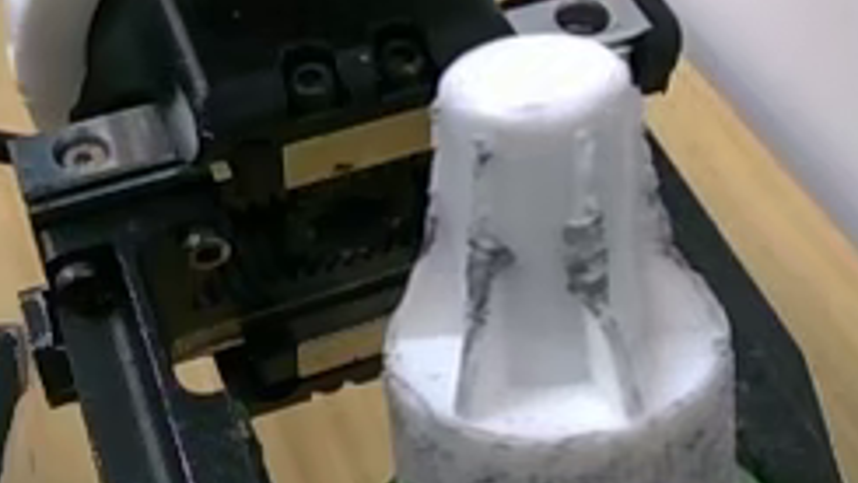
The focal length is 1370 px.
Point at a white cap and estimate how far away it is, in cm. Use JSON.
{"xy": [558, 341], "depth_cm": 9.5}
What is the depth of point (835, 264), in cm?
38.5
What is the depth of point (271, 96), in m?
0.14
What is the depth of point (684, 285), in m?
0.10
